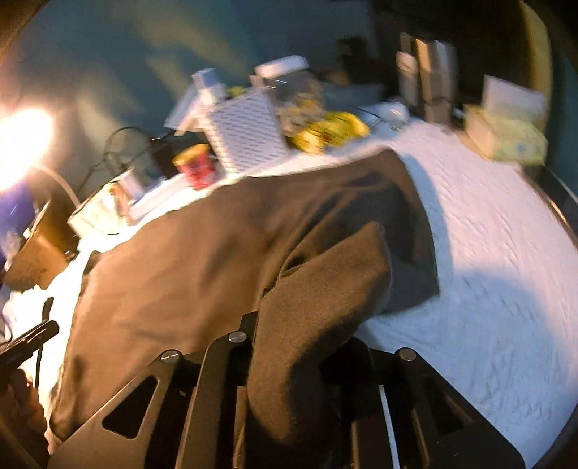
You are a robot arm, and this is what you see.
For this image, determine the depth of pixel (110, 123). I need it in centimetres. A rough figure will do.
Around 27 cm
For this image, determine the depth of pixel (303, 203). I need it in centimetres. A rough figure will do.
Around 20 cm
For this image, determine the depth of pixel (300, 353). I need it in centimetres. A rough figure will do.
Around 7 cm
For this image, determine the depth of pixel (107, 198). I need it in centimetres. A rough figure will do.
Around 30 cm
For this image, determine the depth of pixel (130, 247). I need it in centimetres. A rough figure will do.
Around 28 cm
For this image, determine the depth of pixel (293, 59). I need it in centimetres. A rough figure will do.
Around 22 cm
